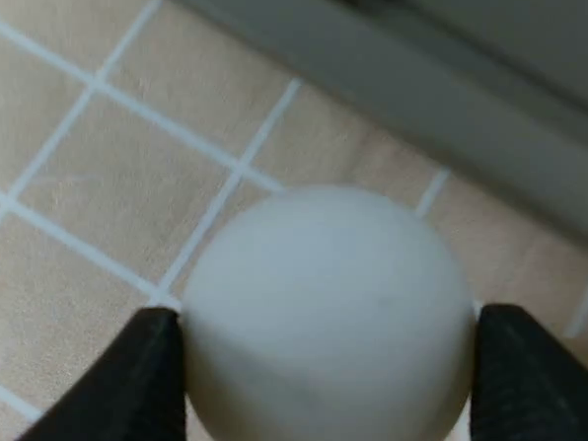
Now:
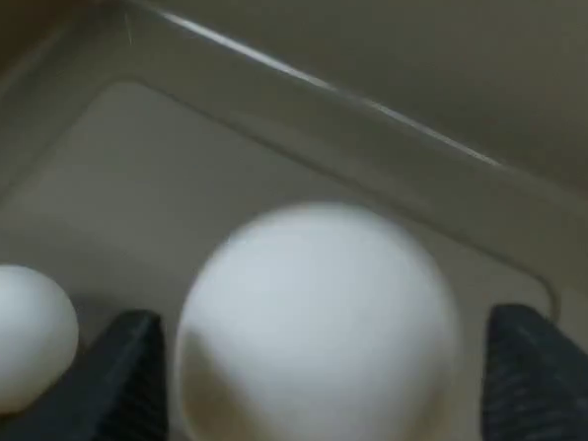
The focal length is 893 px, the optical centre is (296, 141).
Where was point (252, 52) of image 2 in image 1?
out of view
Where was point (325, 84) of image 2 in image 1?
out of view
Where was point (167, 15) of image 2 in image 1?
out of view
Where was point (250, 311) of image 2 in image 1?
moved
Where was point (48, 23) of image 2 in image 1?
out of view
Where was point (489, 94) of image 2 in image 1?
out of view
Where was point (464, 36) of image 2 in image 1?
out of view
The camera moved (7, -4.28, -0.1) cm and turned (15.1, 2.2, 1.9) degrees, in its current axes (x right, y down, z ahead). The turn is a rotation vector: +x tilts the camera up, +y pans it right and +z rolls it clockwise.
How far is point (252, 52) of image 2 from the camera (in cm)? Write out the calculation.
Match in image 1: out of view, so can't triangulate
Estimated depth ≈ 33.9 cm
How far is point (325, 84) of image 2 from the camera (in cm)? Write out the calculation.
Match in image 1: out of view, so can't triangulate
Estimated depth ≈ 32.8 cm
